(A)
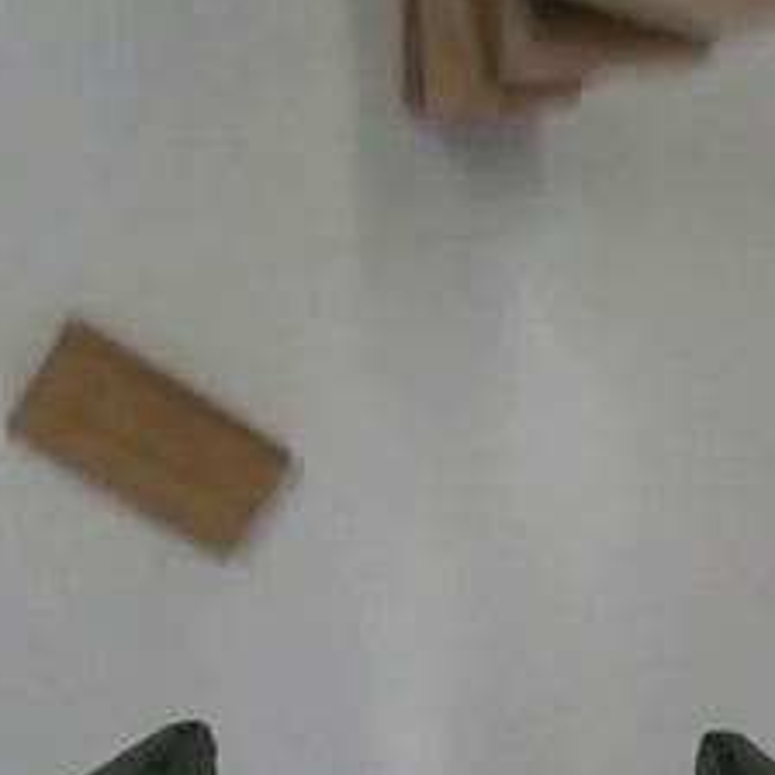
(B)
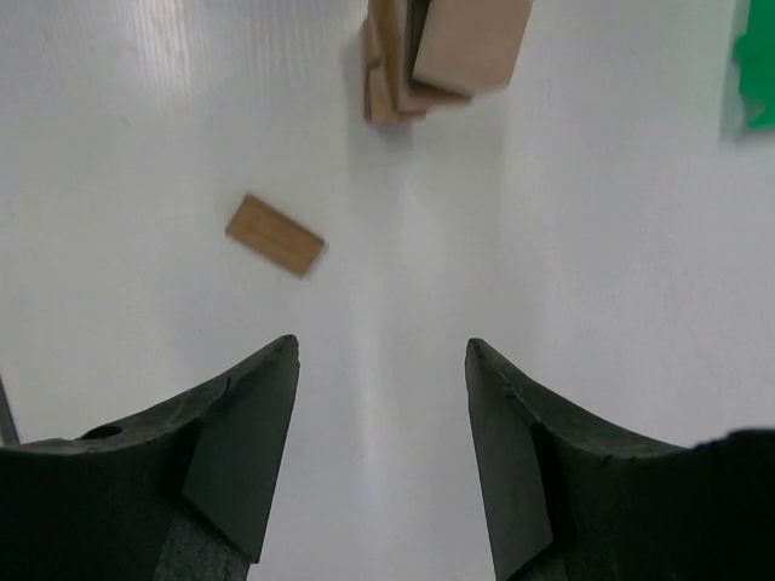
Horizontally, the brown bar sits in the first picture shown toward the left.
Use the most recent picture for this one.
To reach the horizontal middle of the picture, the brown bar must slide right.
